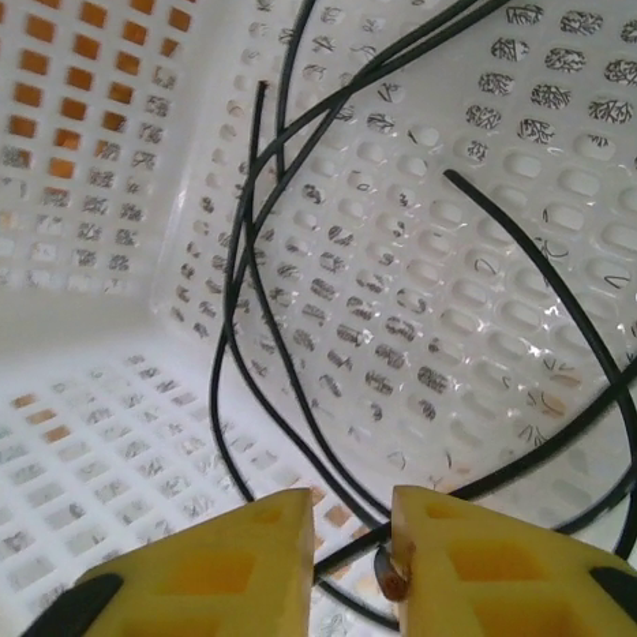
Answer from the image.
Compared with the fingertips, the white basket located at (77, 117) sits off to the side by 3.7 in left.
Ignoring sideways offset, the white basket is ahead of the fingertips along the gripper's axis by 4.9 in.
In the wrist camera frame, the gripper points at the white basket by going up.
